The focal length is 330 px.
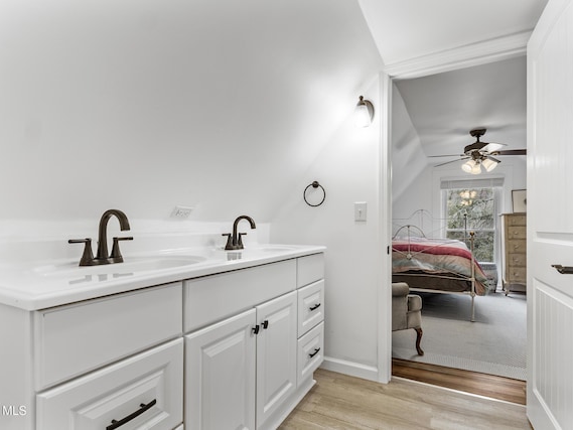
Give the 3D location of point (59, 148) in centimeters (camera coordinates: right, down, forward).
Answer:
(-77, -23, 112)

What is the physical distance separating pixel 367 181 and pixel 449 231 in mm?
4290

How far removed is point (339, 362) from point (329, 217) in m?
1.00

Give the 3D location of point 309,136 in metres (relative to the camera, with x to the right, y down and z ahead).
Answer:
(0.15, -0.50, 2.08)

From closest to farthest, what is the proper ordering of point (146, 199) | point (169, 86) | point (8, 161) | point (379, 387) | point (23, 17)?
point (23, 17), point (8, 161), point (169, 86), point (146, 199), point (379, 387)

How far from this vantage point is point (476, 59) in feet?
6.22

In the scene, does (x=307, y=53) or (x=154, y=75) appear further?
(x=307, y=53)

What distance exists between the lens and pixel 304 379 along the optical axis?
5.96 feet

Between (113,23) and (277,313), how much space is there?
1.28m

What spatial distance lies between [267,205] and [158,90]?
1243 millimetres

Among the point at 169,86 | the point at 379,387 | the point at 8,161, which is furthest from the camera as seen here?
the point at 379,387

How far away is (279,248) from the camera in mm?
2133

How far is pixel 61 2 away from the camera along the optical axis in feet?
2.86

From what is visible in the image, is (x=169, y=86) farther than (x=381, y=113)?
No

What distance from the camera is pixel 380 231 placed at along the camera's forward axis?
2.10m

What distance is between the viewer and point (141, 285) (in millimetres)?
921

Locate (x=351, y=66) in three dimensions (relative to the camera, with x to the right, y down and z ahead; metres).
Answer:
(0.39, -0.87, 1.91)

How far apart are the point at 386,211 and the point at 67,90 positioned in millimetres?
1748

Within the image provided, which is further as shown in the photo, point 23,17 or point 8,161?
point 8,161

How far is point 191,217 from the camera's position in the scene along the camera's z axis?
186 centimetres

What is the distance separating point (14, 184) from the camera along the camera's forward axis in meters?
1.09

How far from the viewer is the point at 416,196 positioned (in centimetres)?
600

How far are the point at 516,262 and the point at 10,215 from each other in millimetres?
5523
